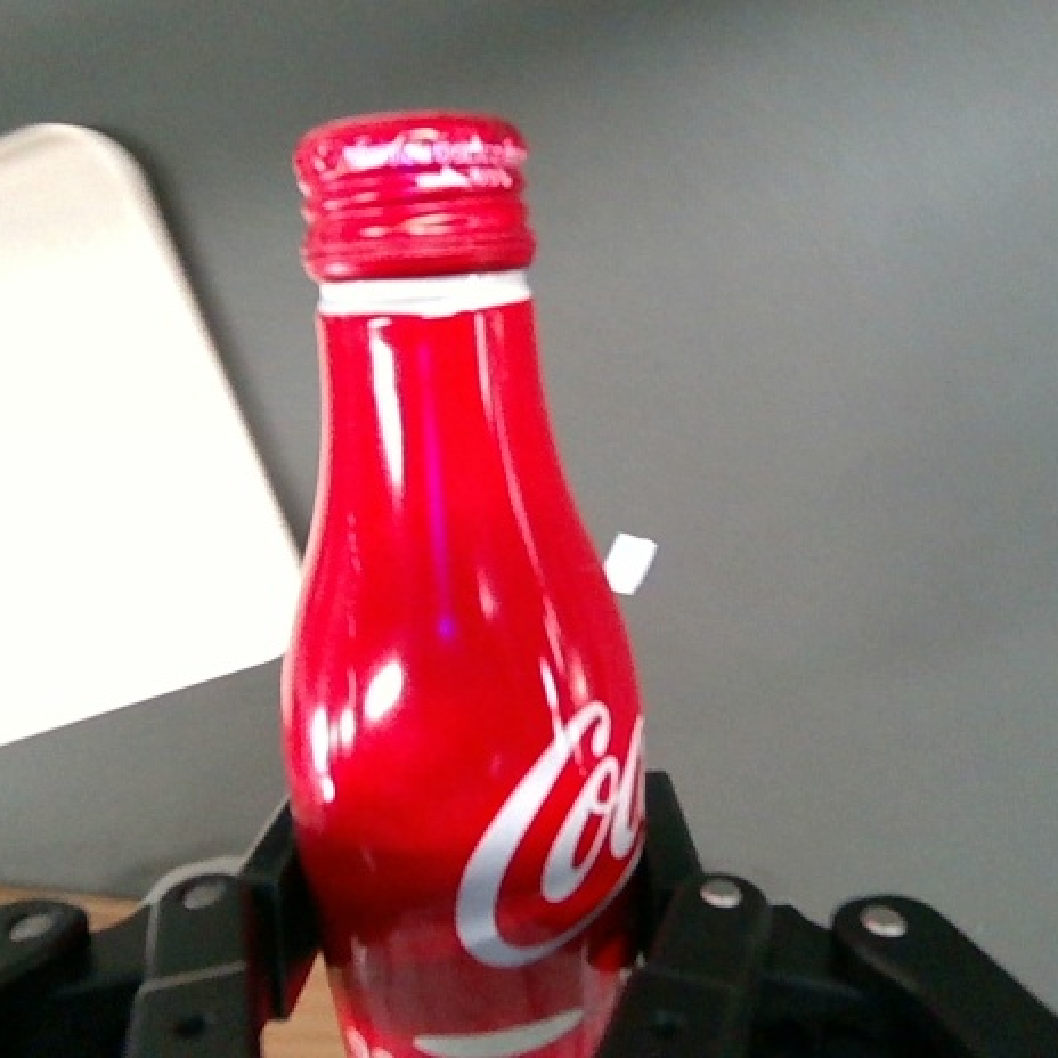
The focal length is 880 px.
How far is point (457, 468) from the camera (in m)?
0.10
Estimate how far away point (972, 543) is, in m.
0.43
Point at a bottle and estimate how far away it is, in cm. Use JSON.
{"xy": [461, 705], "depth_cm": 9.8}
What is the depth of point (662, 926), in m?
0.10
